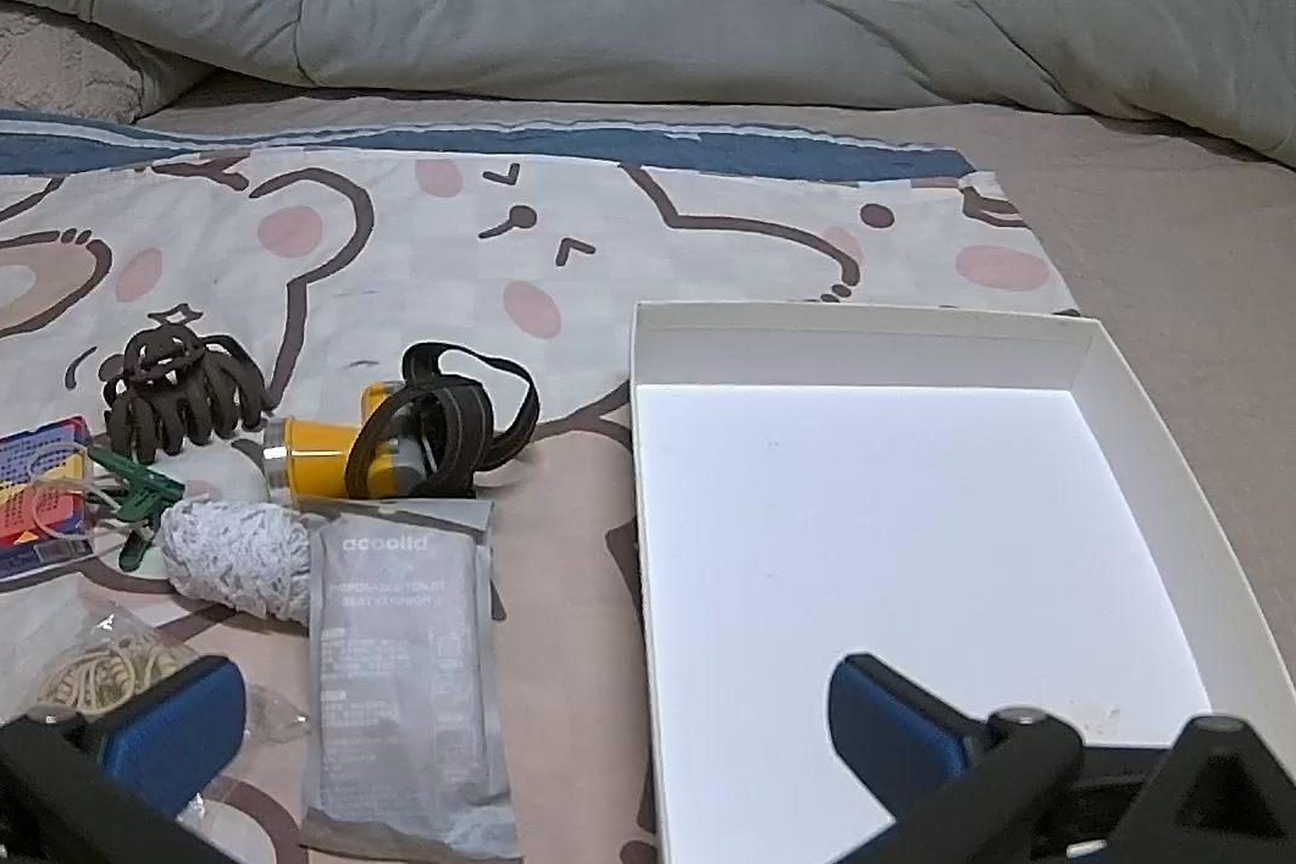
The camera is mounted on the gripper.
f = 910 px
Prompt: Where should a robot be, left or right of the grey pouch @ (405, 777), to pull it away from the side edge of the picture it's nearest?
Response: right

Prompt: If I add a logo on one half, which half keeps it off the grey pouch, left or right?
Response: right

